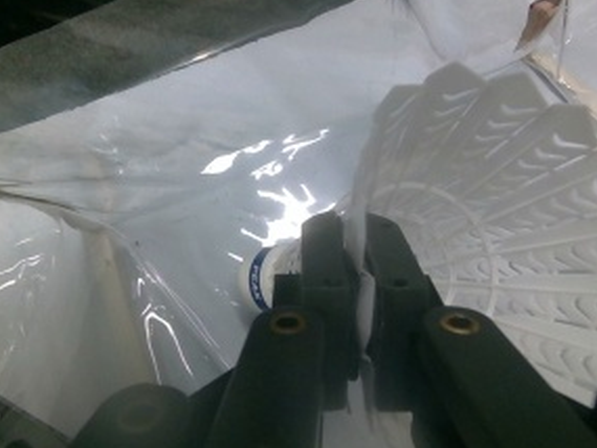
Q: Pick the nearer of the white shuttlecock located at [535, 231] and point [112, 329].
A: The white shuttlecock located at [535, 231]
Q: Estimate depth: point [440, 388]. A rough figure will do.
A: 0.06 m
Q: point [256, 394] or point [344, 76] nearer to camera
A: Point [256, 394]
